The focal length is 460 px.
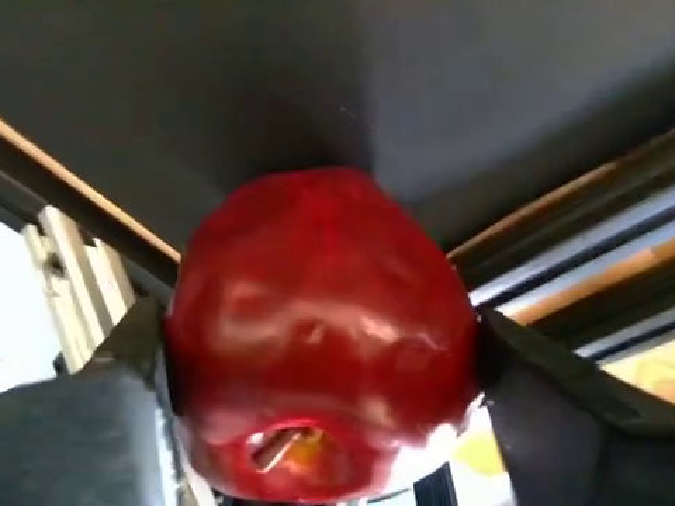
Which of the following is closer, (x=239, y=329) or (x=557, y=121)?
(x=239, y=329)

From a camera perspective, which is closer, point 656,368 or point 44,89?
point 44,89

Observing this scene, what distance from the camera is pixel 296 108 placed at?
13.5 cm

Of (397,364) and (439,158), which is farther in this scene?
(439,158)

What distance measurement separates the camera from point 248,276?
0.09 m

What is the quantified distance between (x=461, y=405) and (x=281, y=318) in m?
0.04

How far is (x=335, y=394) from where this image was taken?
8.7 cm

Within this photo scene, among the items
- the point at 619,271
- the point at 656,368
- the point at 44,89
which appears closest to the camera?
the point at 44,89

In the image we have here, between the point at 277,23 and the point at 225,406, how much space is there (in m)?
0.10

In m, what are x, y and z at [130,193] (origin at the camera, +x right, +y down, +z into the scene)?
(-0.070, -0.020, 0.154)

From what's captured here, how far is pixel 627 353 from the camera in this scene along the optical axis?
0.18 meters

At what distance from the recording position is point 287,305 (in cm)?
8.6

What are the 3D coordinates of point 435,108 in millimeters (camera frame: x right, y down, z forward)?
(29, -42, 135)

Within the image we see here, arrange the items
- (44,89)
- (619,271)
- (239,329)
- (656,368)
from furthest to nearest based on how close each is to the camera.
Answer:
1. (656,368)
2. (619,271)
3. (44,89)
4. (239,329)

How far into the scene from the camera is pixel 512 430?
0.300 feet

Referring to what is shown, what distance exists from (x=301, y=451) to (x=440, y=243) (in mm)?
94

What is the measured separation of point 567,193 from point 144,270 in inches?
5.89

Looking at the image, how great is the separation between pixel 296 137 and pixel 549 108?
75mm

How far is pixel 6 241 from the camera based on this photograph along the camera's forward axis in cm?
16.9

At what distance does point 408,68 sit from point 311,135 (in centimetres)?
3.4

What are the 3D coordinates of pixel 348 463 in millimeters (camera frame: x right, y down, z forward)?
(2, 45, 98)

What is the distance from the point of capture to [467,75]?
0.13 metres

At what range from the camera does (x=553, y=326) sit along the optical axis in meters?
0.19
